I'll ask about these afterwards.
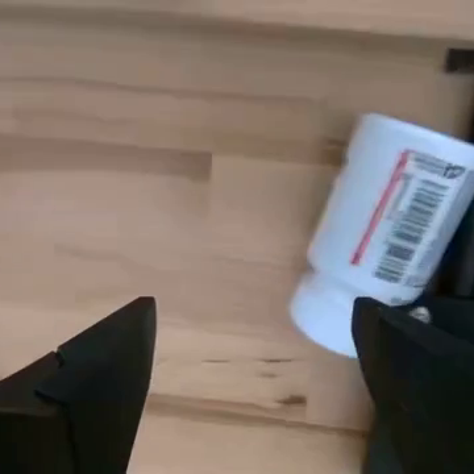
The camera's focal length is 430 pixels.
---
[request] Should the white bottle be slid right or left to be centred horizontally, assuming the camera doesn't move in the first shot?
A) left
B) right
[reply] A)
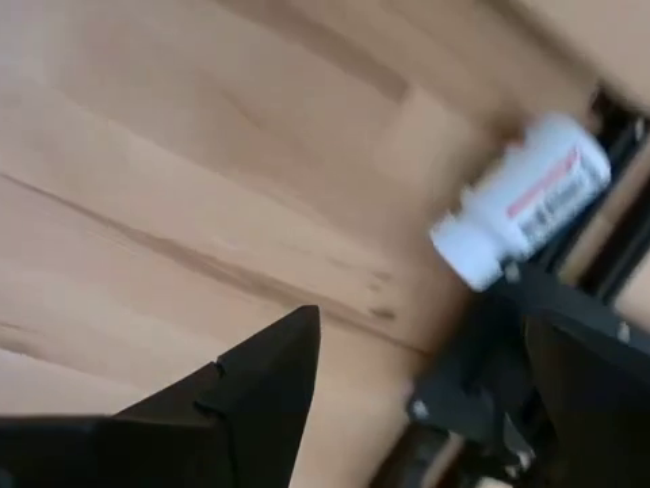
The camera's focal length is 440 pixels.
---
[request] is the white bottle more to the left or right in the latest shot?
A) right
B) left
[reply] A)
